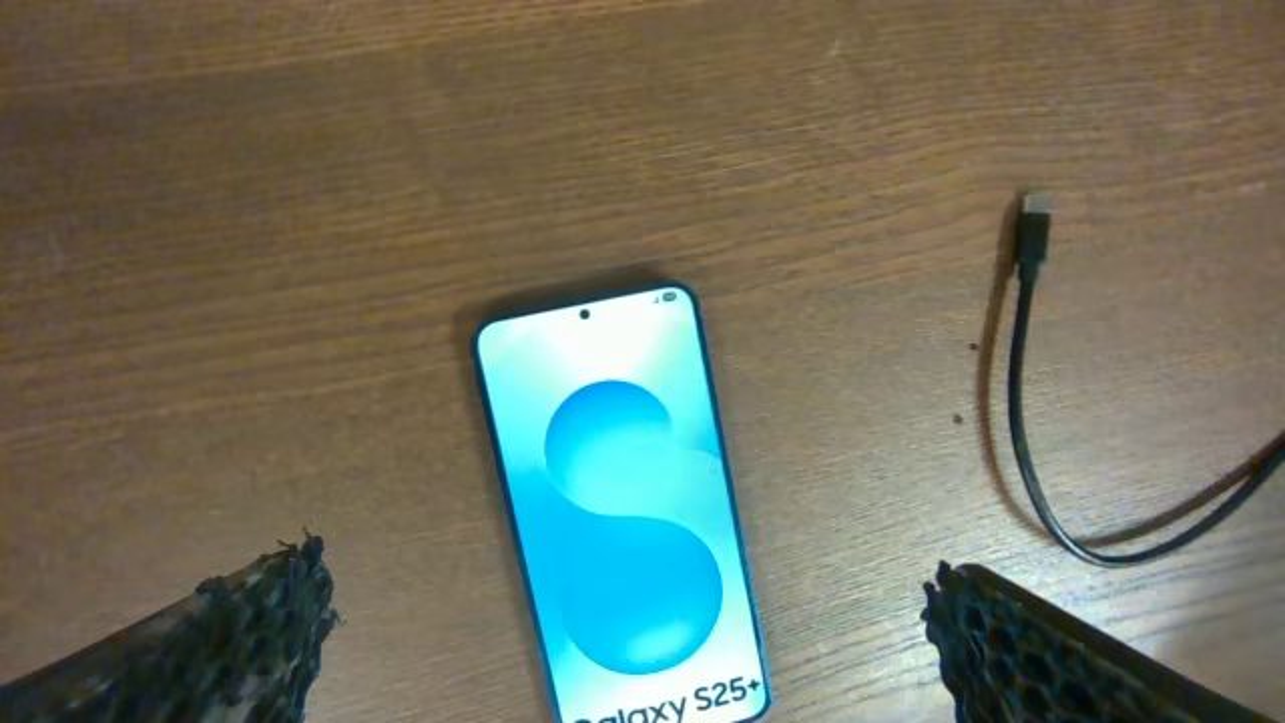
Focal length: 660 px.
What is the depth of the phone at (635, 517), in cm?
22.7
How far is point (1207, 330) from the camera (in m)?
0.262
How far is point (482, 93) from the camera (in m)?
0.216
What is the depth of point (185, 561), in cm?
21.0
